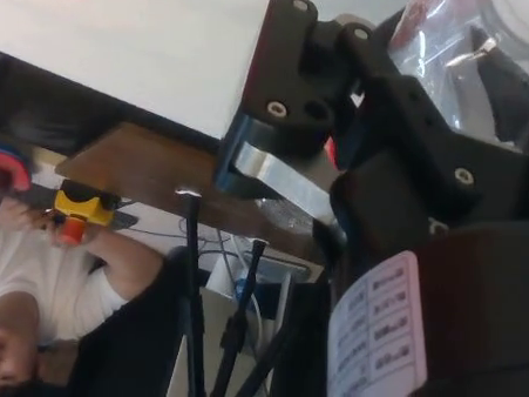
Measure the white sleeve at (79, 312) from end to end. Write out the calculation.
Actual size ≈ 17.9 cm
Edges: (58, 330), (111, 285)
Size in pixels = √((111 - 58)² + (330 - 285)²) = 70 px
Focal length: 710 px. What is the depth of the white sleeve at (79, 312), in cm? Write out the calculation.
Depth = focal length · actual size / size in pixels = 710 · 17.9 / 70 = 181.6 cm
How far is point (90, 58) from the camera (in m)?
0.588
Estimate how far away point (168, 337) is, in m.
1.828
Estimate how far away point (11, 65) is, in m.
0.911
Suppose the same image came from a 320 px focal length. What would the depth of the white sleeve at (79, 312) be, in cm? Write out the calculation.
Depth = focal length · actual size / size in pixels = 320 · 17.9 / 70 = 81.8 cm
